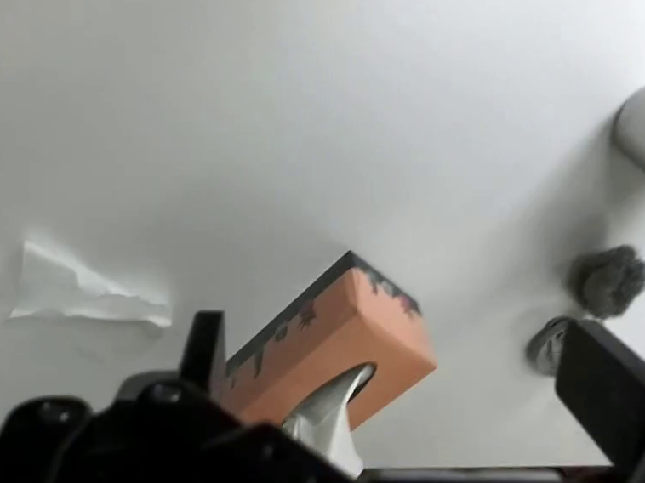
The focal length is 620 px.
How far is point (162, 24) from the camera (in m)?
0.599
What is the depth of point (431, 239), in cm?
73.0
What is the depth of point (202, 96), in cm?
63.6
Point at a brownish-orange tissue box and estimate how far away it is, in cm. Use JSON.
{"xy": [348, 325], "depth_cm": 63.1}
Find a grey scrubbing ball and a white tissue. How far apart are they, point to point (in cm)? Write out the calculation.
Grey scrubbing ball: pixel (609, 278), depth ≈ 71.0 cm
White tissue: pixel (65, 291), depth ≈ 74.6 cm
Gap across the image ≈ 63.1 cm
Depth gap = 74.6 - 71.0 = 3.6 cm
Total distance = √(gap across the image² + depth gap²) = √(63.1² + 3.6²) = 63.2 cm
